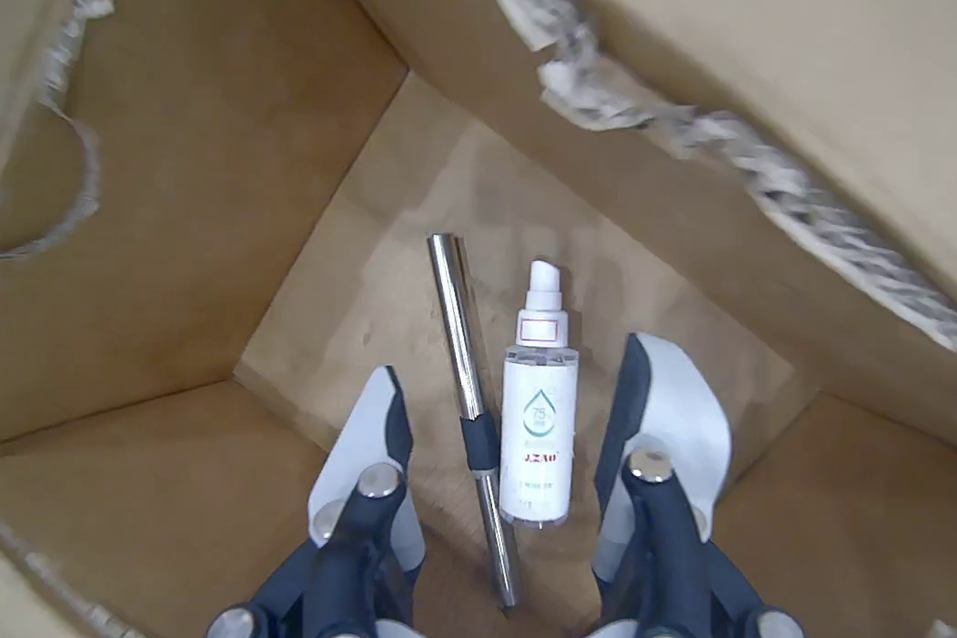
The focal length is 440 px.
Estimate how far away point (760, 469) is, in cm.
24.7
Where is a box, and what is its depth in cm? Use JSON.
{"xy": [186, 140], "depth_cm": 15.3}
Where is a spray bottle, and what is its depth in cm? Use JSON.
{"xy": [539, 412], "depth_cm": 22.4}
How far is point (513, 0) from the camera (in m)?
0.090
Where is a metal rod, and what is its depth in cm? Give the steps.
Location: (465, 379)
Edge pixels: (443, 233), (513, 607)
Apparent size = √((513 - 443)² + (607 - 233)²) = 380 px
Actual size ≈ 22.7 cm
Depth = focal length · actual size / apparent size = 440 · 22.7 / 380 = 26.3 cm
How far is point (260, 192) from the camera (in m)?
0.203
